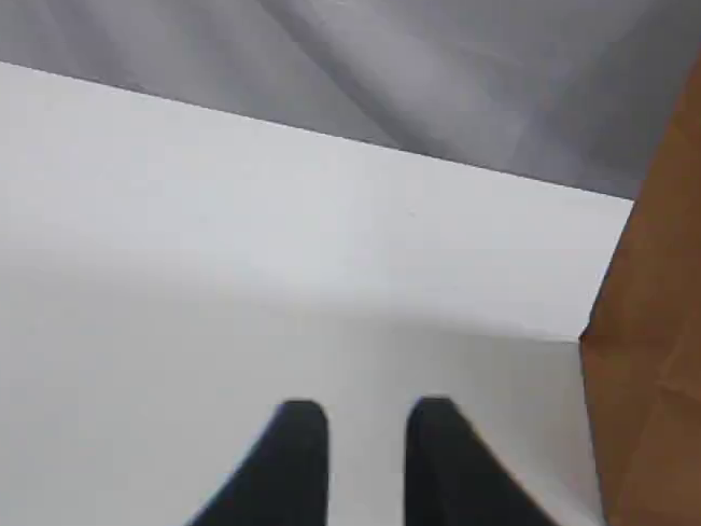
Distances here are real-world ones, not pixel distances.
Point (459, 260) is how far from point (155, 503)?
About 25.9 cm, straight-line.
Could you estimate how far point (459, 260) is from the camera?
Roughly 56.3 cm.
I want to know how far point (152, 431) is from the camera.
I'd estimate 39.3 cm.
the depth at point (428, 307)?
51.0 cm or so.
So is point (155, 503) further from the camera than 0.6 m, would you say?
no
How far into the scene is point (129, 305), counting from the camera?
Roughly 46.0 cm.
